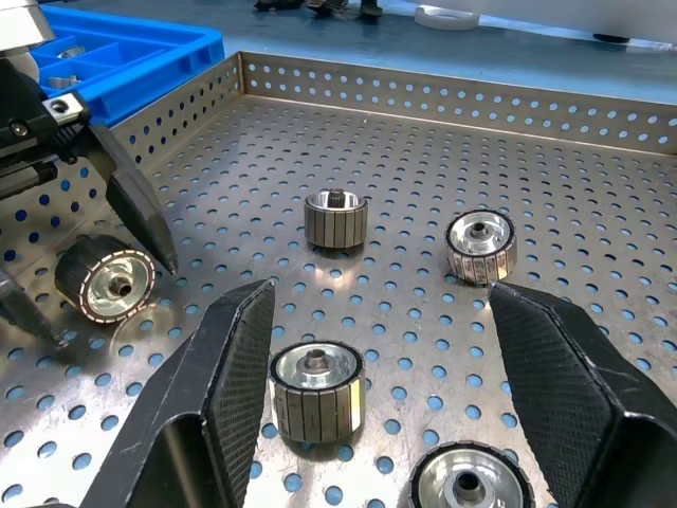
Judging by the image, how wide do you think the roller at (315, 389) is? Roughly is fine.
Answer: 3 cm
How much distance separates the camera from the roller at (315, 389)? Roughly is fine.
Answer: 15 cm
